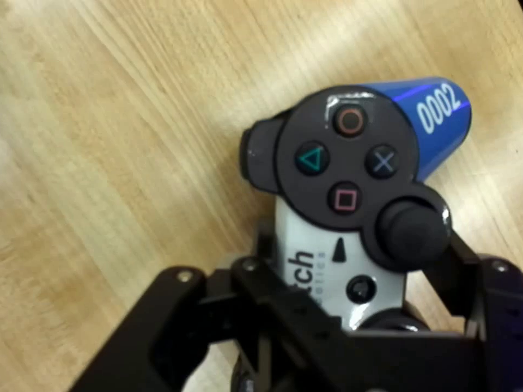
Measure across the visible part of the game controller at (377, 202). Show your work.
Real size ≈ 7.2 cm
Edges: (338, 86), (405, 285)
Size in the image = √((405 − 338)² + (285 − 86)²) = 210 px
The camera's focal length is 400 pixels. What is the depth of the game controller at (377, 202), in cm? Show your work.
Distance from the camera = focal length × real size / size in the image = 400 × 7.2 / 210 = 13.7 cm
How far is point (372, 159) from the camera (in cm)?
12.8
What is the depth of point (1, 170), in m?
0.182
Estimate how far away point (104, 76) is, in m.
0.180
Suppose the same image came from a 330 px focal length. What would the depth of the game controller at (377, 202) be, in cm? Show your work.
Distance from the camera = focal length × real size / size in the image = 330 × 7.2 / 210 = 11.3 cm
